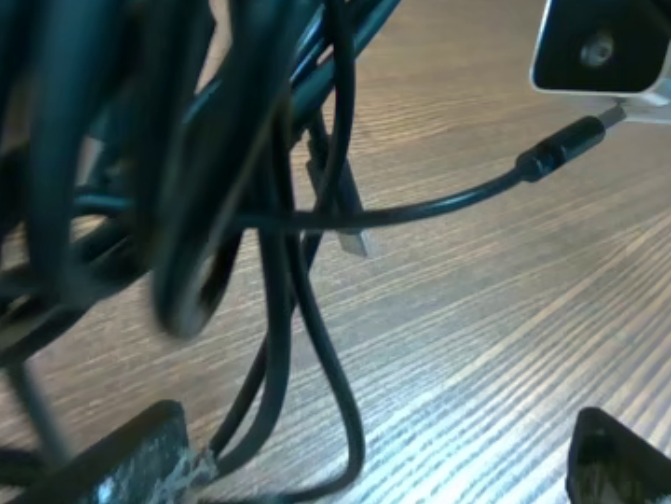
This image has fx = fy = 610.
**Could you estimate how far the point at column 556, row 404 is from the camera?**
The point at column 556, row 404 sits about 268 mm away.

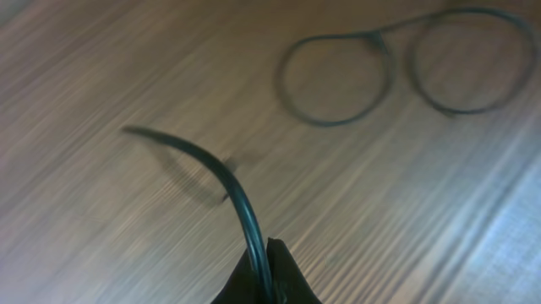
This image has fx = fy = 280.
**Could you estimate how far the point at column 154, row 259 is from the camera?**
The point at column 154, row 259 sits about 296 mm away.

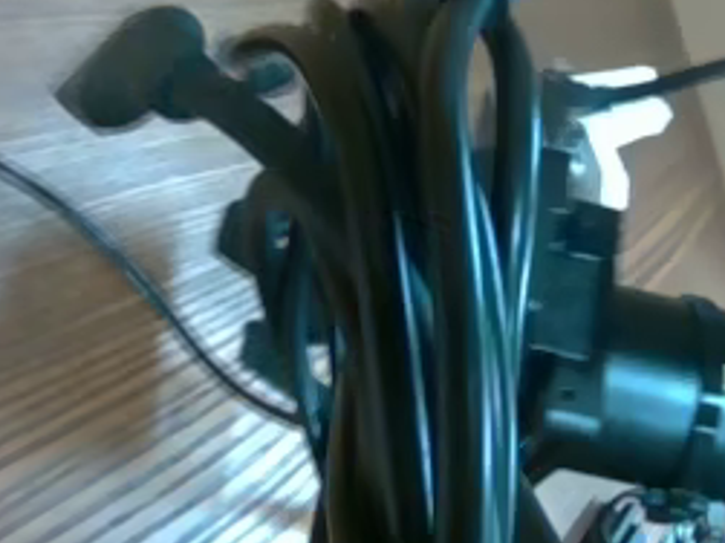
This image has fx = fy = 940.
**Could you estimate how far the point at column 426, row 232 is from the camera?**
The point at column 426, row 232 sits about 82 mm away.

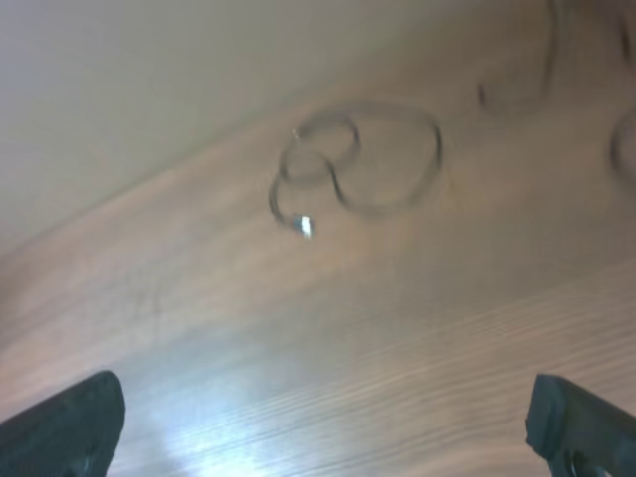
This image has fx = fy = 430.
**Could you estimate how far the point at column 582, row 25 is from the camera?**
The point at column 582, row 25 sits about 554 mm away.

